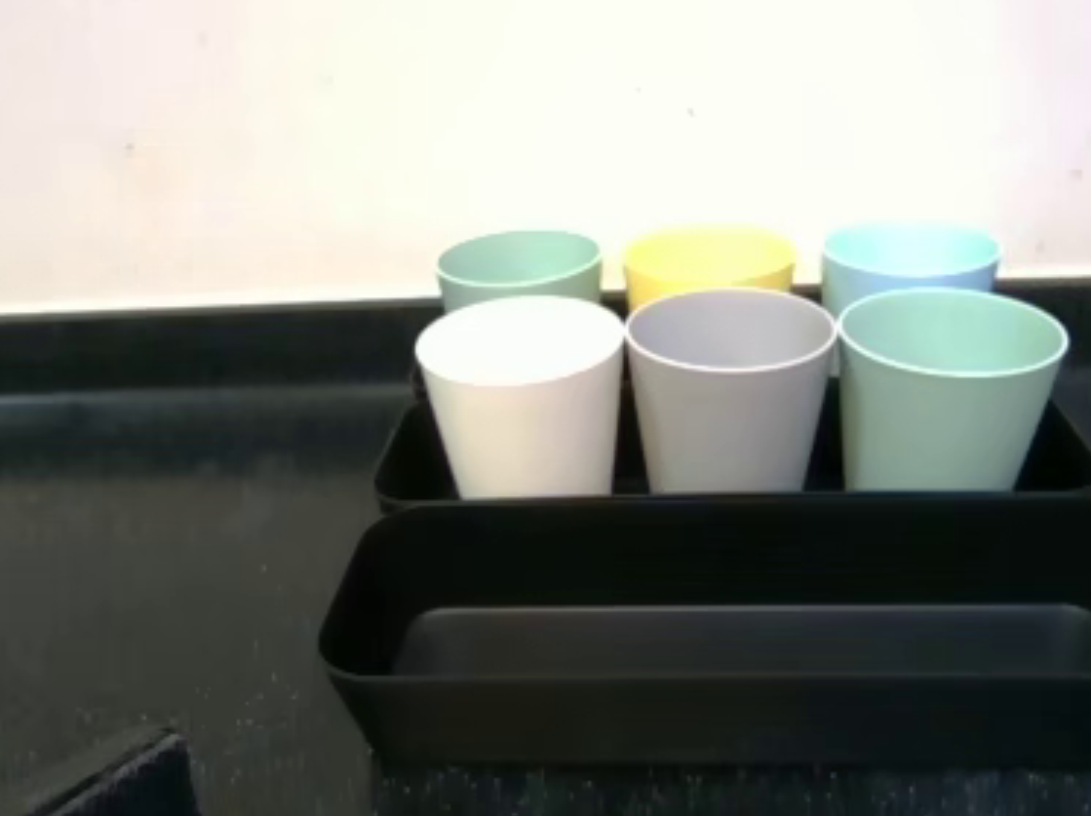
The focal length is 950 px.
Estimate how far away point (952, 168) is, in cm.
43.9
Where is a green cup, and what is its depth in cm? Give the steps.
Position in the image: (513, 250)
Edges: (439, 274), (599, 262)
Size in the image = √((599 - 439)² + (274 - 262)²) = 160 px
True size ≈ 7.1 cm
Distance = focal length · true size / size in the image = 950 · 7.1 / 160 = 42.2 cm
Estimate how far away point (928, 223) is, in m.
0.419
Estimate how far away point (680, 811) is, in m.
0.270
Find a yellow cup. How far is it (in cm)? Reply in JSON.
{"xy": [688, 258], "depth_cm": 41.3}
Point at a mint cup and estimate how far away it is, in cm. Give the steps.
Position in the image: (949, 381)
Edges: (843, 388), (1051, 388)
Size in the image = 1051 - 843 = 208 px
True size ≈ 6.5 cm
Distance = focal length · true size / size in the image = 950 · 6.5 / 208 = 29.7 cm
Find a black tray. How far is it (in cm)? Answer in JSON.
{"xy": [820, 627], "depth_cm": 32.6}
